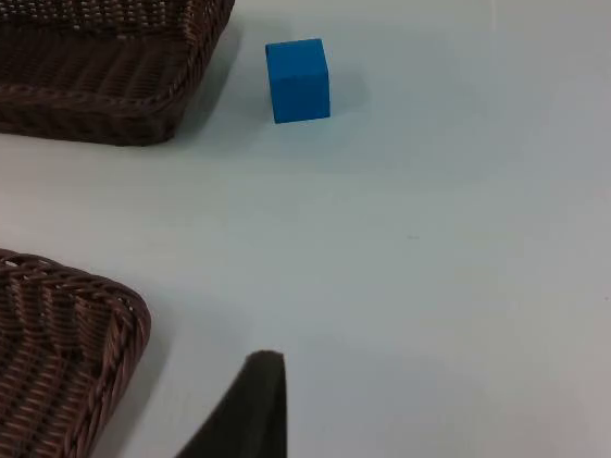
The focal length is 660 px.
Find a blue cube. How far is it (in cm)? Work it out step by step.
Position in the image: (297, 65)
Endpoints: (294, 42), (304, 119)
Apparent size = √((304 − 294)² + (119 − 42)²) = 78 px
Real size ≈ 6.7 cm
Depth = focal length × real size ÷ apparent size = 660 × 6.7 ÷ 78 = 56.7 cm
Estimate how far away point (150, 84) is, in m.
0.599
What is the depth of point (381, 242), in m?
0.491
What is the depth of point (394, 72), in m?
0.621
